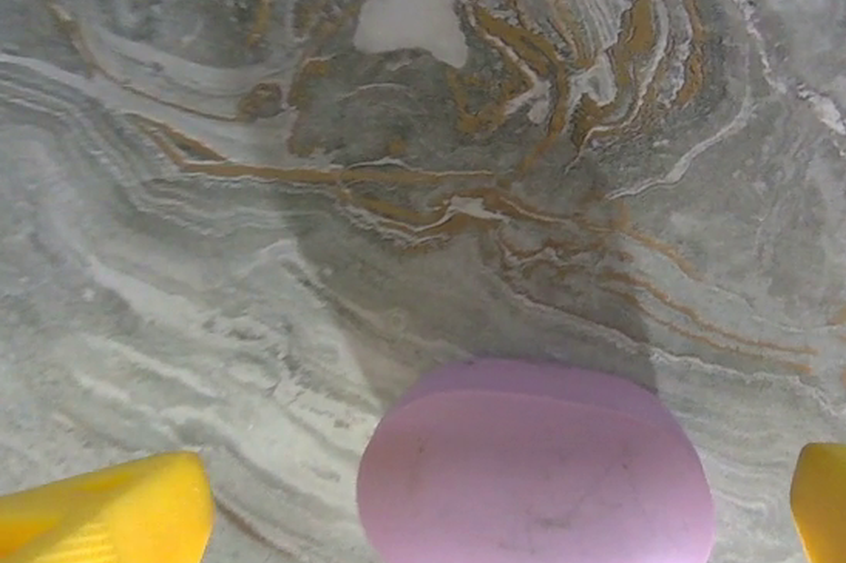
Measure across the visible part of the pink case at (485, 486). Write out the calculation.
True size ≈ 5.8 cm
Edge pixels: (359, 474), (714, 508)
Size in the image = √((714 − 359)² + (508 − 474)²) = 357 px
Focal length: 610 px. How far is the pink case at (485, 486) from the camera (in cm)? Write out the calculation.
Distance from the camera = focal length × true size ÷ size in the image = 610 × 5.8 ÷ 357 = 9.9 cm
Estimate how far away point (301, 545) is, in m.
0.132
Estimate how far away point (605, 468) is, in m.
0.095
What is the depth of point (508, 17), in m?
0.110
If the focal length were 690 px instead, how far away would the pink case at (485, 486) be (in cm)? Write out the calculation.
Distance from the camera = focal length × true size ÷ size in the image = 690 × 5.8 ÷ 357 = 11.2 cm
